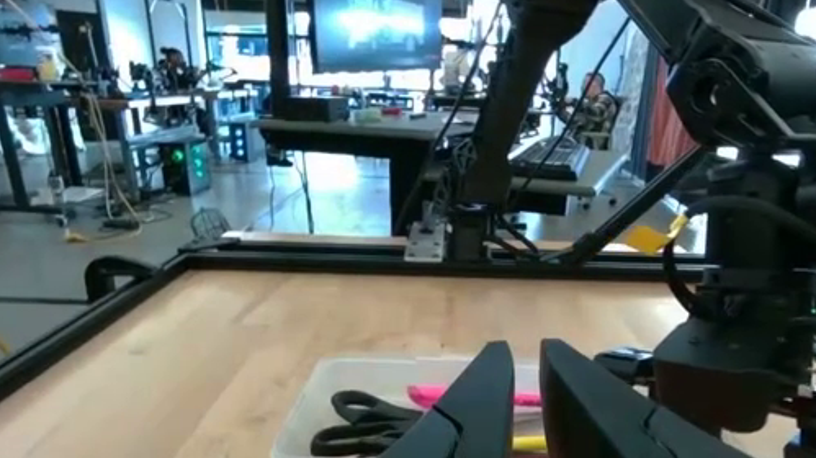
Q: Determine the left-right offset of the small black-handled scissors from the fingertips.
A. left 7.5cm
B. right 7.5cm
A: A.
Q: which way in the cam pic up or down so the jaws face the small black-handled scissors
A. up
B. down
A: B.
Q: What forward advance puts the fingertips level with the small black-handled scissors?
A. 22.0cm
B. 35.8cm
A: A.
